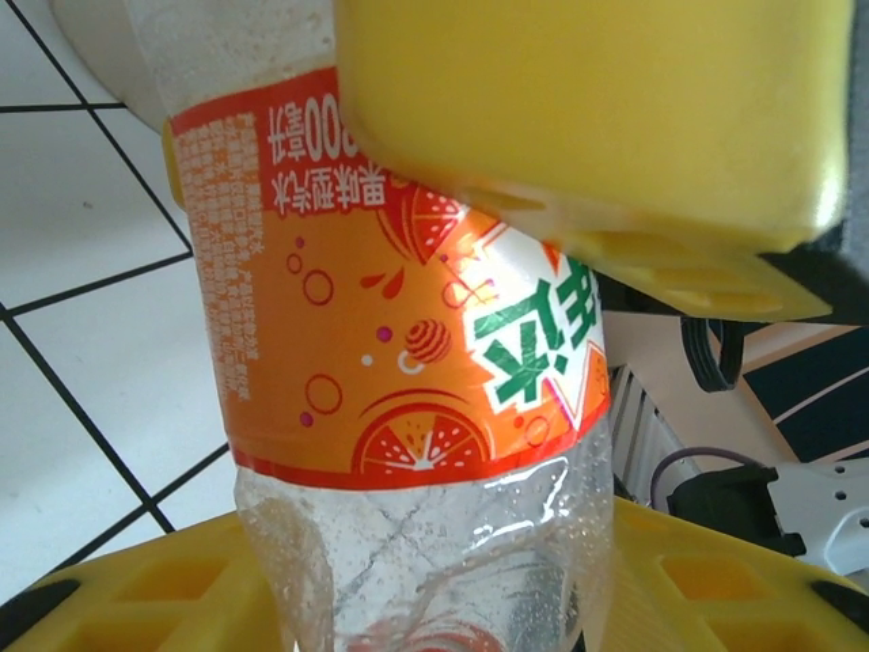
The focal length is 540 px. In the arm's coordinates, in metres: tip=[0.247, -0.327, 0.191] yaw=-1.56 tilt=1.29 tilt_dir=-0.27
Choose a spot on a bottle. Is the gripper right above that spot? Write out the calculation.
Bottle: pixel (409, 347)
Where the gripper would land: (439, 524)
Offset right in the picture ≈ -0.035 m
Offset up in the picture ≈ 0.000 m
Picture right, in the arm's axes = (cos(yaw), sin(yaw)) = (cos(-1.56), sin(-1.56)) = (0.011, -1.000)
Picture up, in the arm's axes = (-sin(yaw), cos(yaw)) = (1.000, 0.011)
Move = offset right × picture right + offset up × picture up = -0.035 × (0.011, -1.000) + 0.000 × (1.000, 0.011) = (0.000, 0.035) m
Target = tip + move = (0.247, -0.327) + (0.000, 0.035) = (0.247, -0.292) m
Distance to move = √(0.000² + 0.035²) = 0.035 m
Lined up (within 0.02 m)? 0.035 ≥ 0.02, so no
